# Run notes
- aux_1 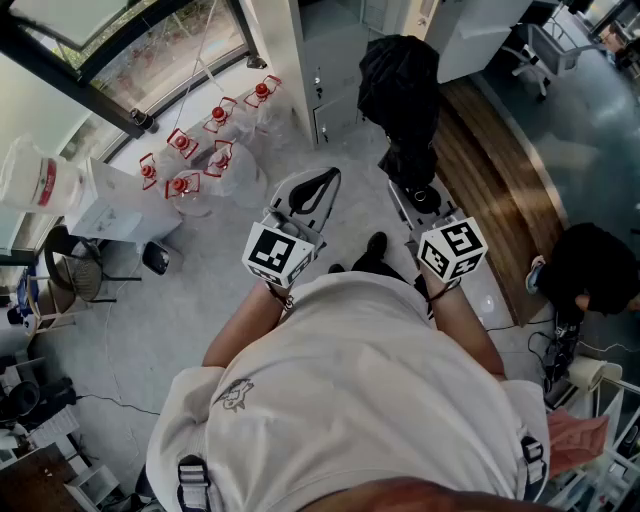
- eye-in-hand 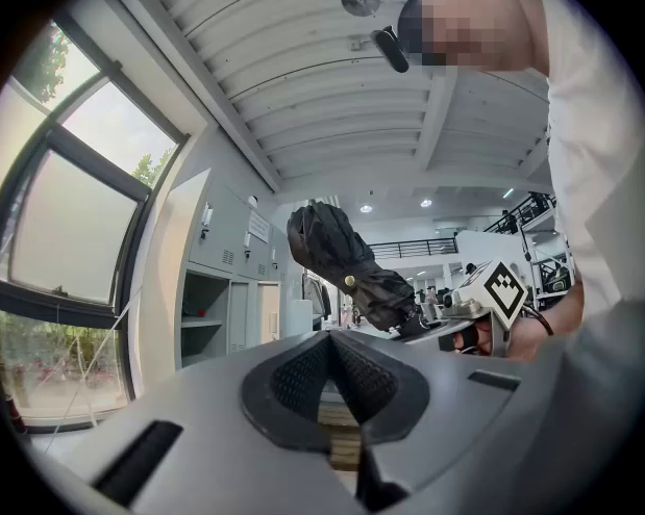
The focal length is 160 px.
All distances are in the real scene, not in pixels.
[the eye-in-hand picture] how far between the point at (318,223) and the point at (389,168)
2.10 m

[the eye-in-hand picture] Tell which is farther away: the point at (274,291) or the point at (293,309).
The point at (293,309)

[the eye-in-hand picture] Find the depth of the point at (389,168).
1.77 m

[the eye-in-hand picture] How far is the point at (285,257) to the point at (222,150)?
1.20 m

